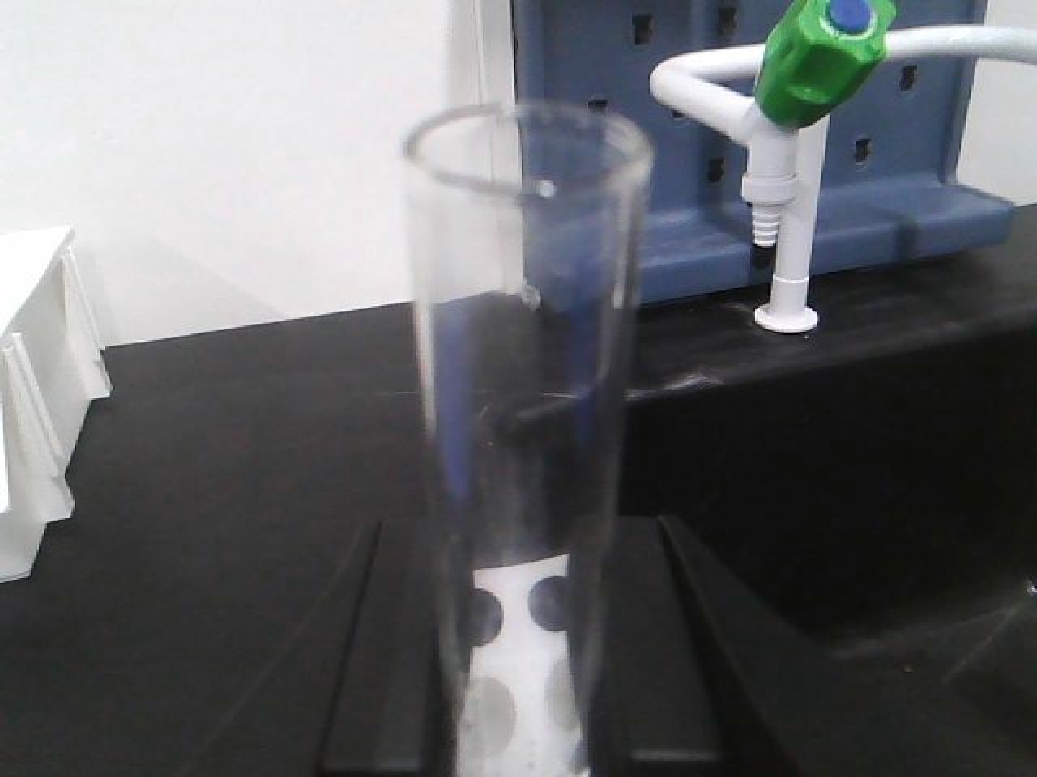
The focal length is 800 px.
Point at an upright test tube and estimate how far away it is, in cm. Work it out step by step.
Position in the image: (520, 324)
Edges: (425, 437), (621, 437)
Size in pixels = 621 - 425 = 196 px
Real size ~ 2.1 cm
Distance = focal length * real size / size in pixels = 800 * 2.1 / 196 = 8.6 cm
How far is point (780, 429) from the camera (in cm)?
54.0
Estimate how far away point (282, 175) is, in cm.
59.4
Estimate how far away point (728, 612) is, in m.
0.087
